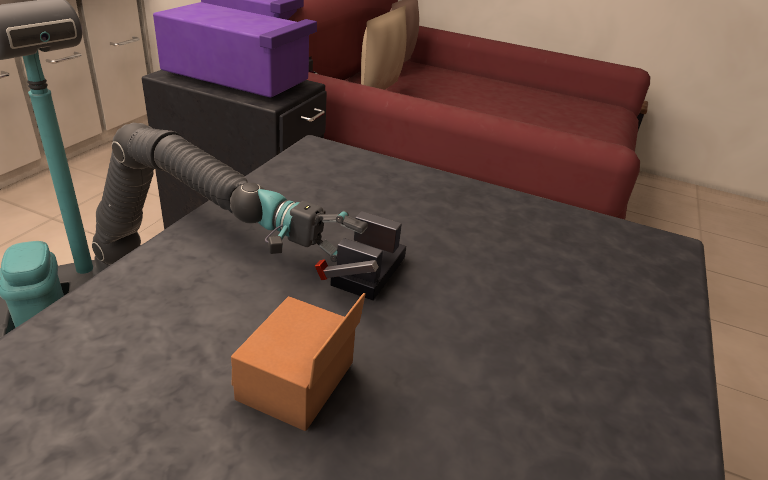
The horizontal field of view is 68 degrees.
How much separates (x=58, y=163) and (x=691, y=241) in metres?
1.644

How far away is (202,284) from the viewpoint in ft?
3.394

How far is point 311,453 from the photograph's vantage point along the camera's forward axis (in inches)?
30.00

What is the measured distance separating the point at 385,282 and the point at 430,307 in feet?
0.333

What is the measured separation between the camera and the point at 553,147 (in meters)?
2.122

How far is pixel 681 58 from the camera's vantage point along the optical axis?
318.4 centimetres

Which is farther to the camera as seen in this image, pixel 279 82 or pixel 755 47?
pixel 755 47

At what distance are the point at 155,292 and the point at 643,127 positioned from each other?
3.240 metres

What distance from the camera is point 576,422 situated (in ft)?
2.776

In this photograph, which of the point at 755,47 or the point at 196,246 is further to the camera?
the point at 755,47

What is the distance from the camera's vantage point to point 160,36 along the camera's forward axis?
2070mm

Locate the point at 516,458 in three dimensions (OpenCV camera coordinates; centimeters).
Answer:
(18.4, 30.4, 78.4)

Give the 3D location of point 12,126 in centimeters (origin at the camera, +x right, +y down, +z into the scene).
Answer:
(-175.1, -53.5, 266.0)

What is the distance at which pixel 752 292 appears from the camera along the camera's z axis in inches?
101.13

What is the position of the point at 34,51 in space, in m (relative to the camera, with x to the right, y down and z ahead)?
(-0.834, -0.450, 1.346)

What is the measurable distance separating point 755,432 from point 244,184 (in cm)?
187.1

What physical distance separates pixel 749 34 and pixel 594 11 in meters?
0.805

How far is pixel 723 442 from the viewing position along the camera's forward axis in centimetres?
184.4

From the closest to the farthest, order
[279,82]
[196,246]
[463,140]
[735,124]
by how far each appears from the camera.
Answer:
[196,246]
[279,82]
[463,140]
[735,124]

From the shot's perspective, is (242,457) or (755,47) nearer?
(242,457)

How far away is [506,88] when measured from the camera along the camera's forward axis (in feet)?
10.435

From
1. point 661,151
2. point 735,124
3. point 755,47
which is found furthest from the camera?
point 661,151

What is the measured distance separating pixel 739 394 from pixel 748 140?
185.1 centimetres
